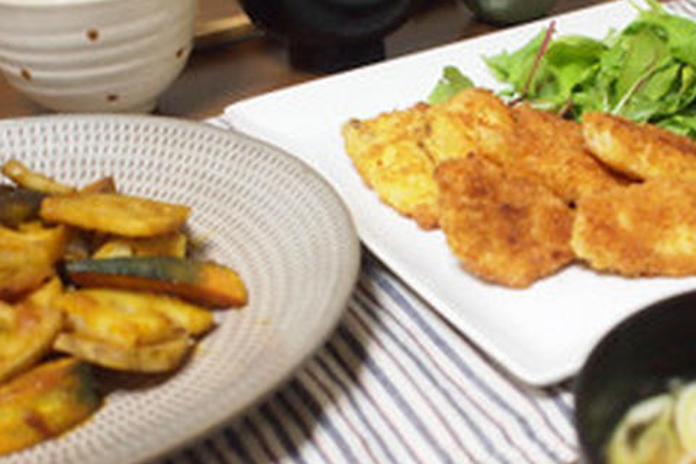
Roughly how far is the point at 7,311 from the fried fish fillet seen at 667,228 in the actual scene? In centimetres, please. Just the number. 26
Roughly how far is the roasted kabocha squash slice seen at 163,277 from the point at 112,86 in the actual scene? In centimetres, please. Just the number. 18
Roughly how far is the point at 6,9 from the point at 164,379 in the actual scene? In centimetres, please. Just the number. 21
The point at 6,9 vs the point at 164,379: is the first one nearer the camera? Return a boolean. False
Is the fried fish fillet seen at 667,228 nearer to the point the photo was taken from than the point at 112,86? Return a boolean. True
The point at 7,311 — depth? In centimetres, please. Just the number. 59
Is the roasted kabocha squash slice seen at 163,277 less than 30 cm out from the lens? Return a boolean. False
